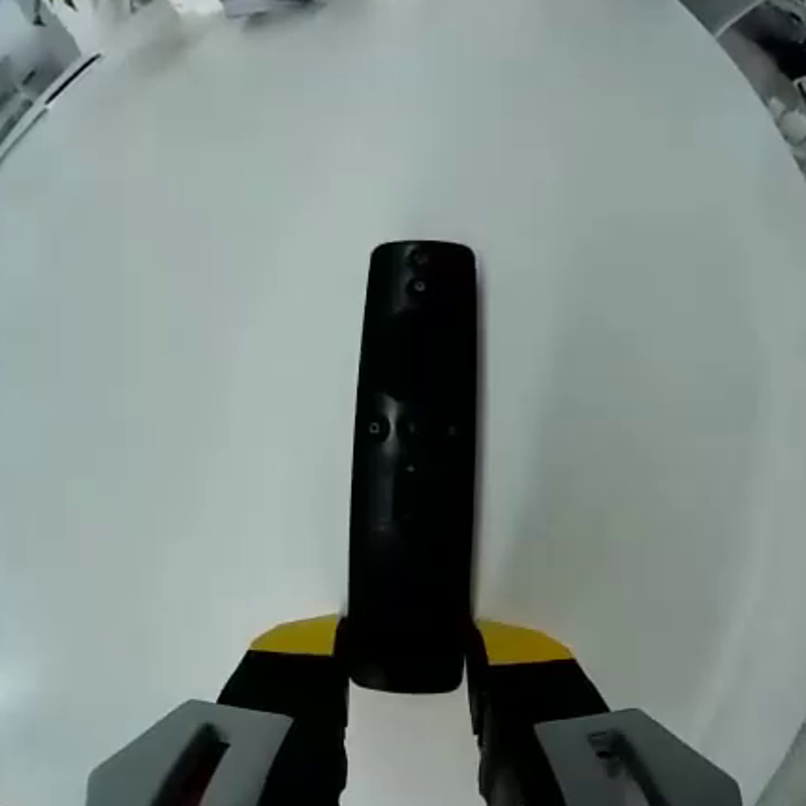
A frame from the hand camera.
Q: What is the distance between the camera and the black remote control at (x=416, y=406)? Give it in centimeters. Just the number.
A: 11.4
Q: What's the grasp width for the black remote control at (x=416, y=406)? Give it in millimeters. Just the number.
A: 35
